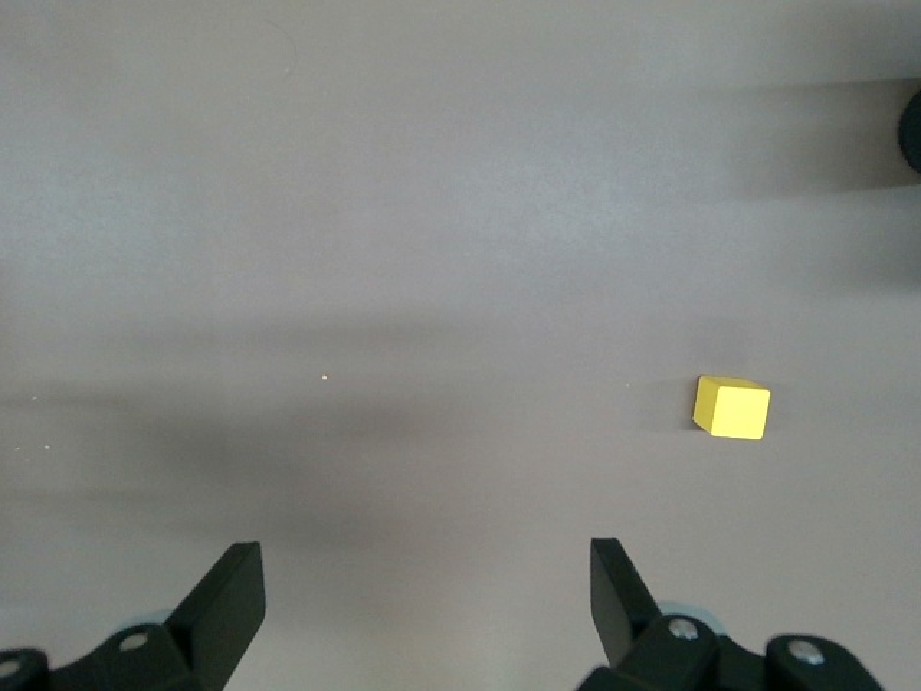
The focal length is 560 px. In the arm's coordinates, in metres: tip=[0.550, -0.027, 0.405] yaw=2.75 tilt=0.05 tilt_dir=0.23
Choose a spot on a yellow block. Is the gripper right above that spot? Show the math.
Yellow block: at (730, 406)
Where the gripper would land: (466, 346)
Offset right in the image ~ 0.250 m
Offset up in the image ~ -0.053 m
Image right, in the arm's axes = (cos(yaw), sin(yaw)) = (cos(2.75), sin(2.75)) = (-0.924, 0.382)
Image up, in the arm's axes = (-sin(yaw), cos(yaw)) = (-0.382, -0.924)
Move = offset right * image right + offset up * image up = 0.250 * (-0.924, 0.382) + (-0.053) * (-0.382, -0.924) = (-0.211, 0.144) m
Goal = tip + move = (0.550, -0.027) + (-0.211, 0.144) = (0.339, 0.117) m
Distance to move = sqrt((-0.211)**2 + 0.144**2) = 0.255 m
Lined up (within 0.02 m)? 0.255 >= 0.02, so no
